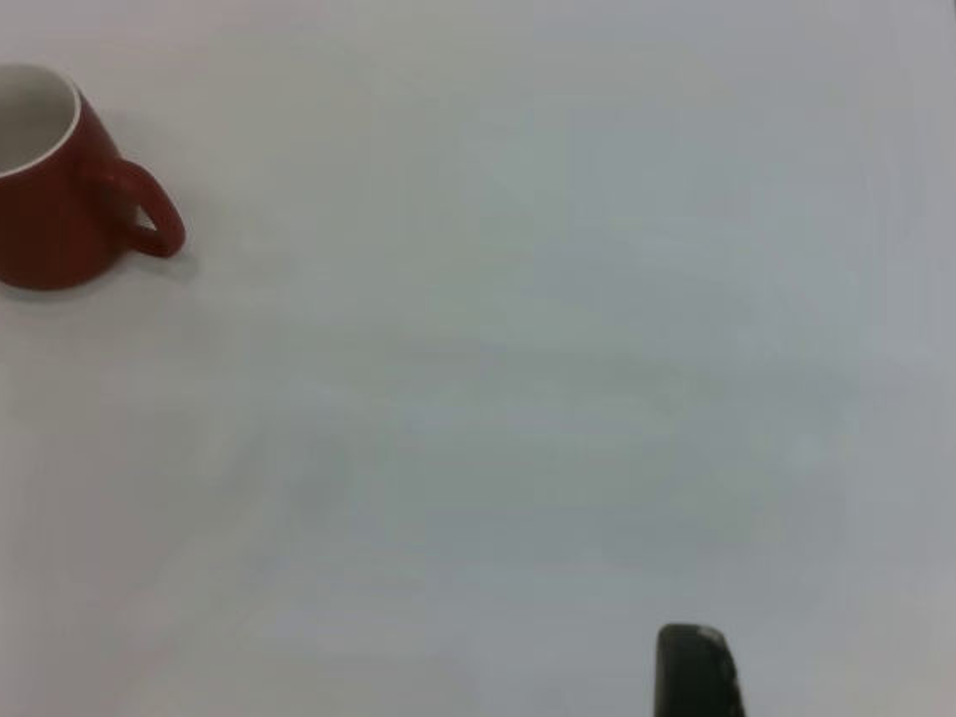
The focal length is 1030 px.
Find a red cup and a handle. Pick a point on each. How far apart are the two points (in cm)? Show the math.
Red cup: pixel (68, 199), depth: about 50.3 cm
Handle: pixel (158, 241), depth: about 55.1 cm
Difference across the image: about 2.9 cm
Depth difference = 55.1 - 50.3 = 4.8 cm
Total distance = sqrt(difference across the image^2 + depth difference^2) = sqrt(2.9^2 + 4.8^2) = 5.6 cm
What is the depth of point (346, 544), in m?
0.487
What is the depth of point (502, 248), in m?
0.573
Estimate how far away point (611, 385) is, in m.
0.531
